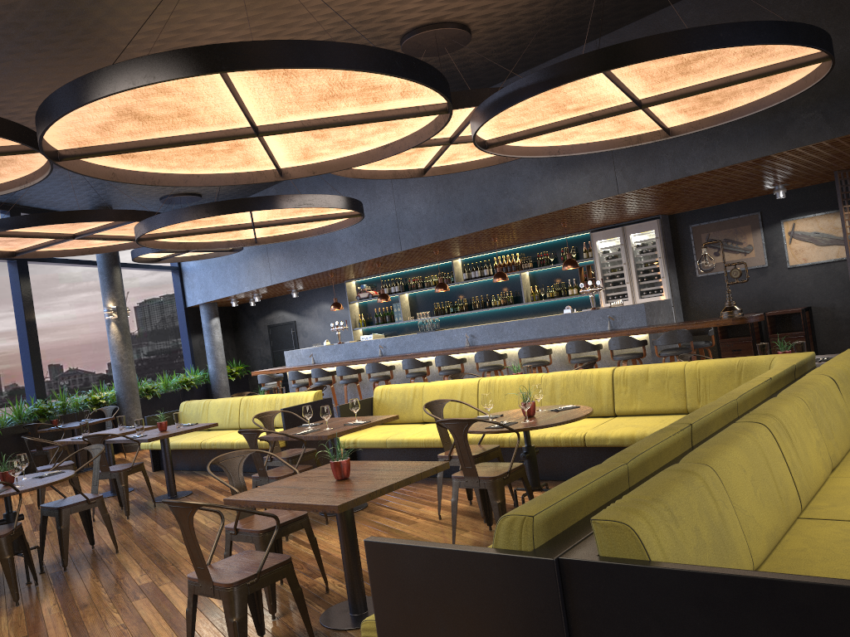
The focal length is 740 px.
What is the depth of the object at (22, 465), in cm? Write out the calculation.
Opposite edges: (16, 454), (18, 479)
Actual size ≈ 21.0 cm
Apparent size = √((18 - 16)² + (479 - 454)²) = 25 px
Distance from the camera = focal length · actual size / apparent size = 740 · 21.0 / 25 = 621.6 cm
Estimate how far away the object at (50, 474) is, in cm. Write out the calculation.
Opposite edges: (32, 477), (63, 470)
Actual size ≈ 25.9 cm
Apparent size = √((63 - 32)² + (477 - 470)²) = 32 px
Distance from the camera = focal length · actual size / apparent size = 740 · 25.9 / 32 = 598.9 cm
